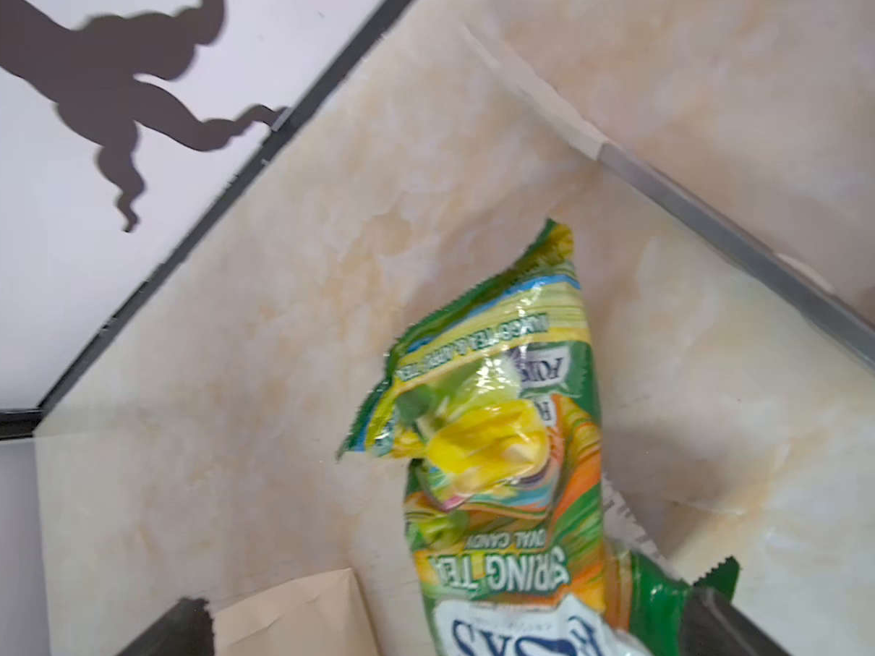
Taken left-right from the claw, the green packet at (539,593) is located 2.9 cm to the right.
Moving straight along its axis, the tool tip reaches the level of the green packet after 4.5 cm.
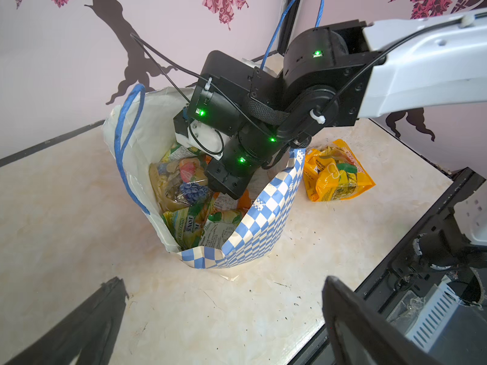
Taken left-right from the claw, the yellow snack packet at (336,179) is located 25.8 cm to the right.
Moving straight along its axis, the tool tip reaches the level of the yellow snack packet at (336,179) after 33.8 cm.
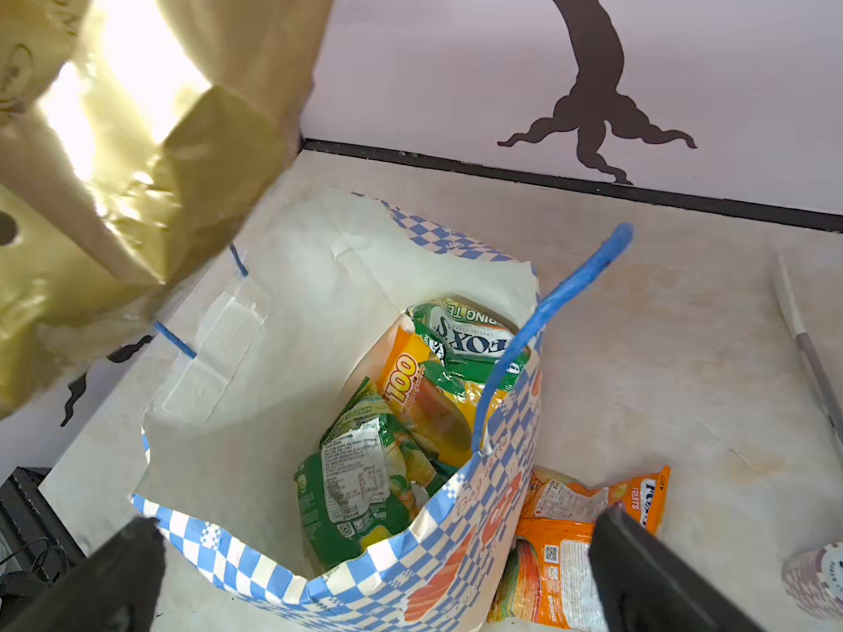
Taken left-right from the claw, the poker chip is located 30.5 cm to the right.
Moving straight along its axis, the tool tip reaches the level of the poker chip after 12.0 cm.
